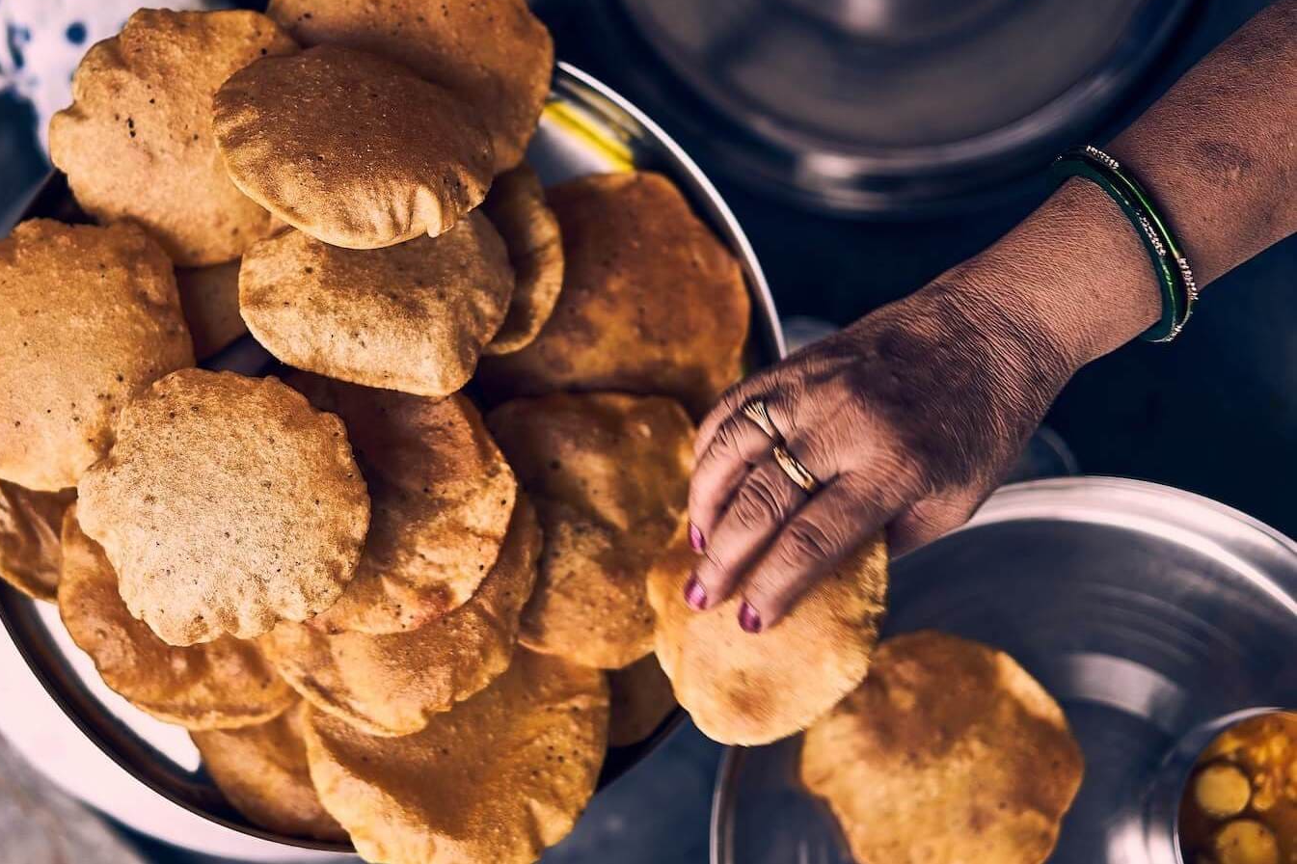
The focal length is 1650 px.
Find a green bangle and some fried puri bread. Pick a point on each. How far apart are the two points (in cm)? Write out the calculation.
Green bangle: at (1146, 230), depth ~ 64.3 cm
Fried puri bread: at (226, 507), depth ~ 60.8 cm
Gap in the image plane ~ 36.6 cm
Depth gap = 64.3 - 60.8 = 3.5 cm
Straight-line distance = sqrt(gap in the image plane**2 + depth gap**2) = sqrt(36.6**2 + 3.5**2) = 36.8 cm
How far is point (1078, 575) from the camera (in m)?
0.715
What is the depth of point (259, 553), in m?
0.605
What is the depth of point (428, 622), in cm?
63.5
